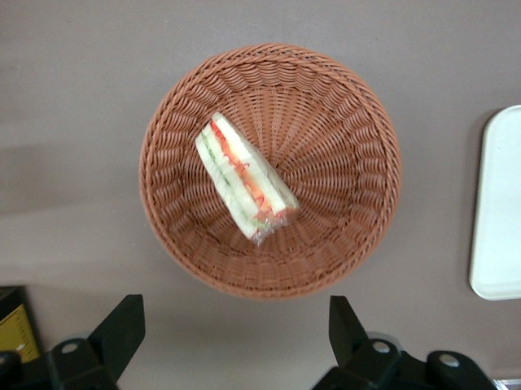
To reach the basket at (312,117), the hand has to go right.
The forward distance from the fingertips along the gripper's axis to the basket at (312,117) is 23.0 cm.
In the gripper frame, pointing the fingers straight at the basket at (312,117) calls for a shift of 7.2 cm to the right and 11.3 cm up.
